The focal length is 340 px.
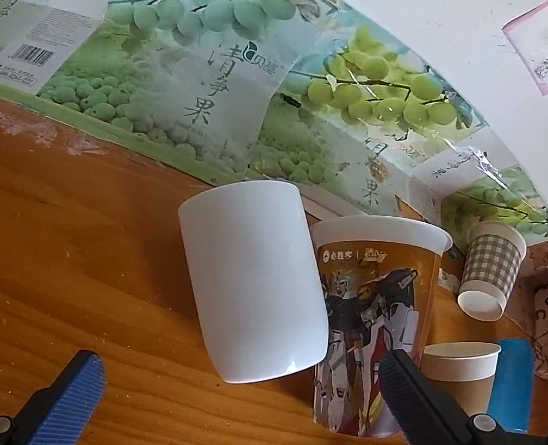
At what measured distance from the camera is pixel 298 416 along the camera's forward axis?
0.182 m

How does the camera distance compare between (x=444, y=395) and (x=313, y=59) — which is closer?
(x=444, y=395)

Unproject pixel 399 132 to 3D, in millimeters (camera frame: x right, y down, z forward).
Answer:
(112, -81, 275)

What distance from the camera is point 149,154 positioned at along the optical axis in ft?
0.637

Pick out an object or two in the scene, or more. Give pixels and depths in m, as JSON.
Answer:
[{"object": "tall robot-print cup", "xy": [374, 330], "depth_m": 0.155}, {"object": "brown-sleeved cup", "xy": [461, 373], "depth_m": 0.196}, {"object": "blue tumbler", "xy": [510, 384], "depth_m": 0.250}, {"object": "checked paper cup", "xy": [491, 270], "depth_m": 0.272}, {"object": "white cup", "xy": [254, 281], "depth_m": 0.143}]

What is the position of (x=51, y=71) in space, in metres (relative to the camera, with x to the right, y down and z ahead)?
(-0.150, -0.111, 0.179)

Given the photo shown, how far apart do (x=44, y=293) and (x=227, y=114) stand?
17.0 cm

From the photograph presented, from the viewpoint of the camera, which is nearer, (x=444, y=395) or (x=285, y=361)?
(x=444, y=395)

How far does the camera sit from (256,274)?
144mm

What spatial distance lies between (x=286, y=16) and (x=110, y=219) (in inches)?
7.01

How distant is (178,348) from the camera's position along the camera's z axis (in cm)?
16.4

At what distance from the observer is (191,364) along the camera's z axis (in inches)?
6.45

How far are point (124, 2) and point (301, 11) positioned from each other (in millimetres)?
133

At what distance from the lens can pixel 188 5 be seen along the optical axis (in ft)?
0.662

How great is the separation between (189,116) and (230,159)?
0.043m

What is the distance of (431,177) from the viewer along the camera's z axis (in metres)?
0.312

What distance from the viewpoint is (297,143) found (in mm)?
256

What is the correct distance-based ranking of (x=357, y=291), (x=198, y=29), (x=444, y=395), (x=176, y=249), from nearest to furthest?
(x=444, y=395) < (x=357, y=291) < (x=176, y=249) < (x=198, y=29)
